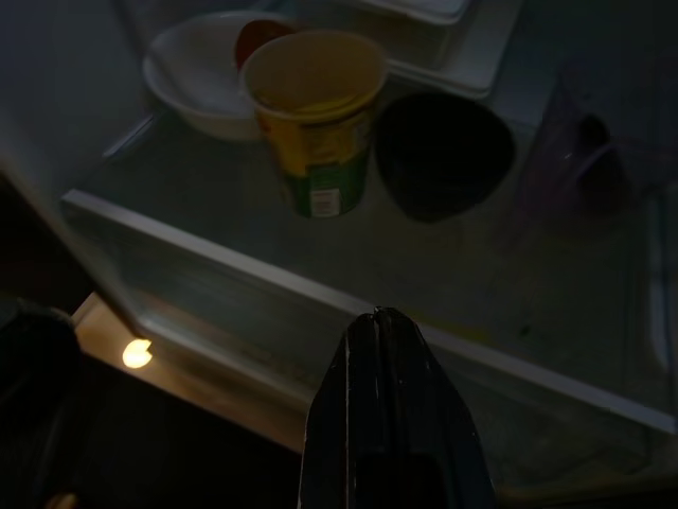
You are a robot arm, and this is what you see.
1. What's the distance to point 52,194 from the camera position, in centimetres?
30.6 centimetres
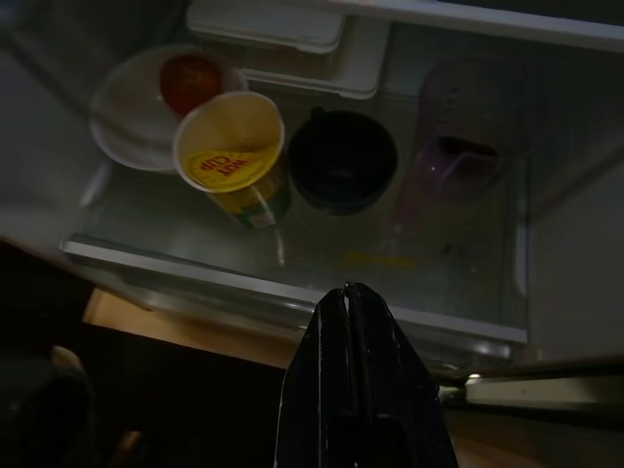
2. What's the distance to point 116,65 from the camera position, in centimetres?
39.2 centimetres
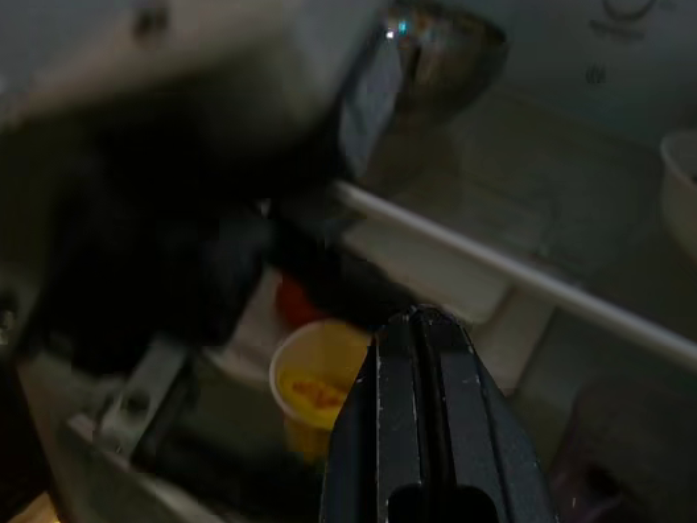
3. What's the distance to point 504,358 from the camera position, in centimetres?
42.0 centimetres
